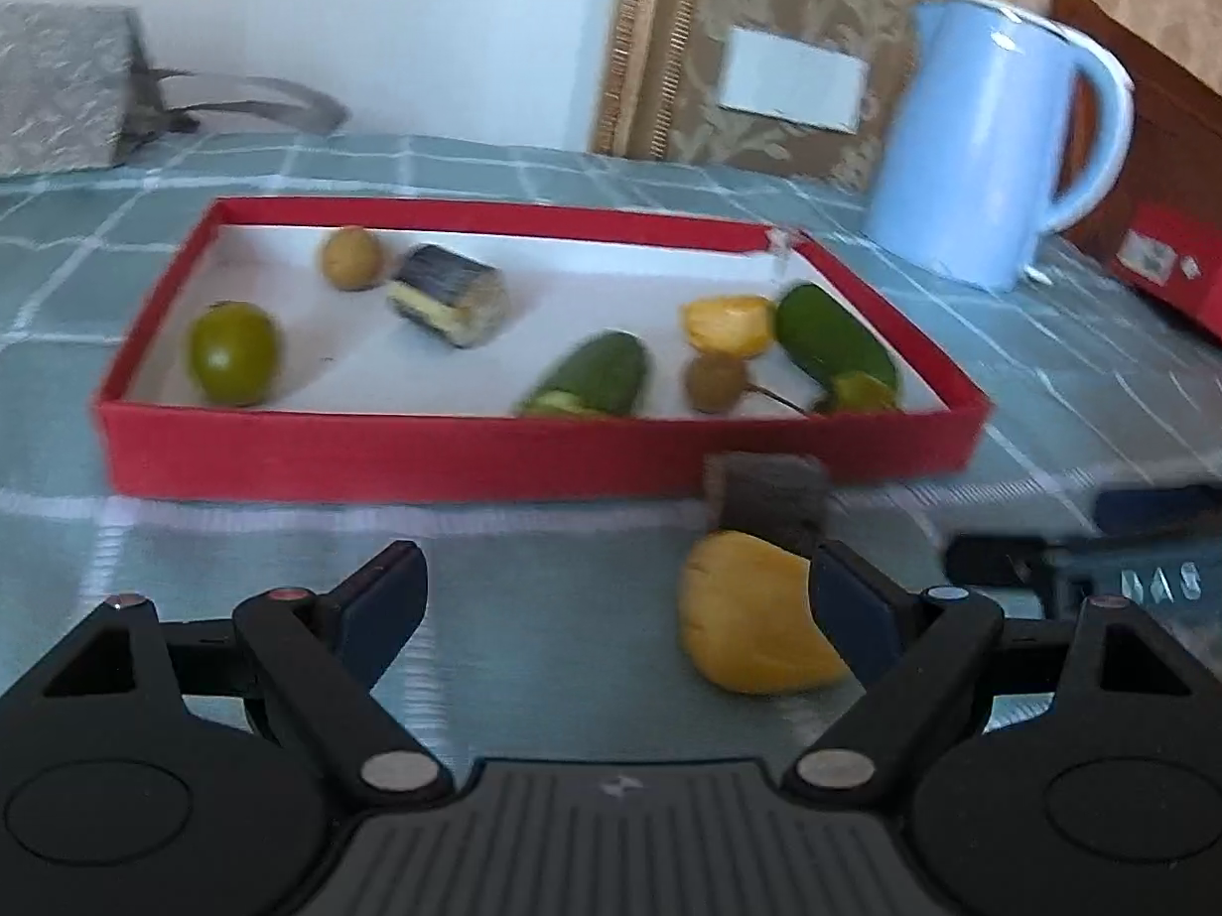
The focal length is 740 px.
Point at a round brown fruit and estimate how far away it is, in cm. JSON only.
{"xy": [354, 253], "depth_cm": 31.0}
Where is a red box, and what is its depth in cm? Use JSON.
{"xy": [167, 451], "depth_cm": 17.8}
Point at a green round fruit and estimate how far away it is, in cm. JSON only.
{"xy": [232, 347], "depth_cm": 21.6}
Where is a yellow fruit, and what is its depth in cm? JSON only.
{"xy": [746, 625], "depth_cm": 17.1}
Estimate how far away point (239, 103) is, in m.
0.536
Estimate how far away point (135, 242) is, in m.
0.335
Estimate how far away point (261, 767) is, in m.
0.056
